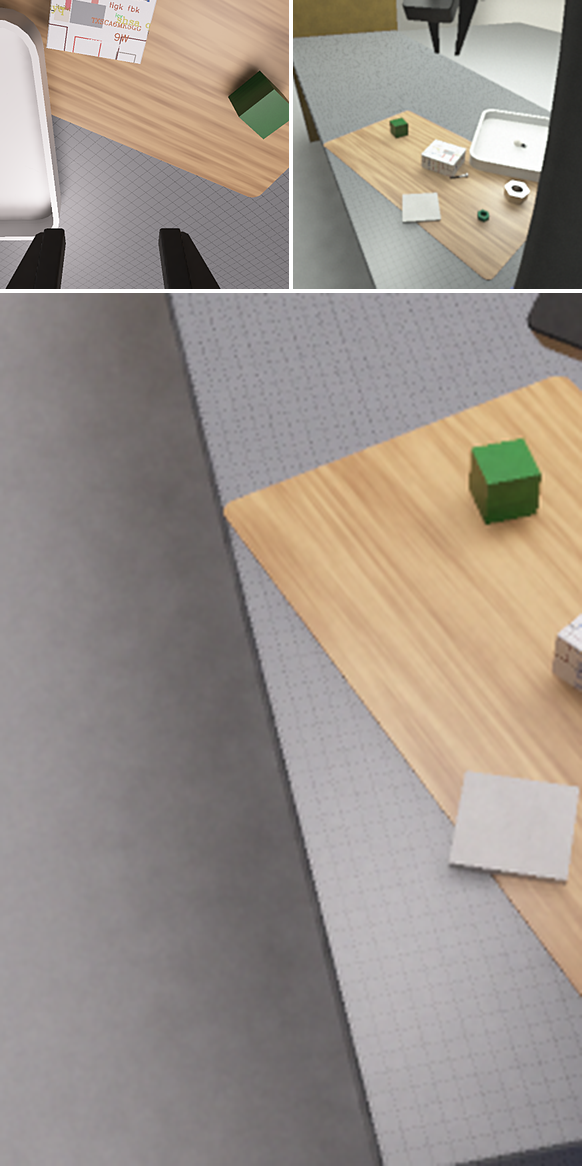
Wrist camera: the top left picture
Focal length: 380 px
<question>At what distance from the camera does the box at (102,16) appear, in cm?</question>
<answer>27.5</answer>
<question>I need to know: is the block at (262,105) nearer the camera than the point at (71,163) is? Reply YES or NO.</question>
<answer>YES</answer>
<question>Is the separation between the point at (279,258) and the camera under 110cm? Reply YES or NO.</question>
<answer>YES</answer>
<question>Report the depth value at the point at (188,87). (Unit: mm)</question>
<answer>355</answer>
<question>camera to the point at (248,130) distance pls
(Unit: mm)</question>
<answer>390</answer>
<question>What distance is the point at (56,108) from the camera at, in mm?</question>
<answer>355</answer>
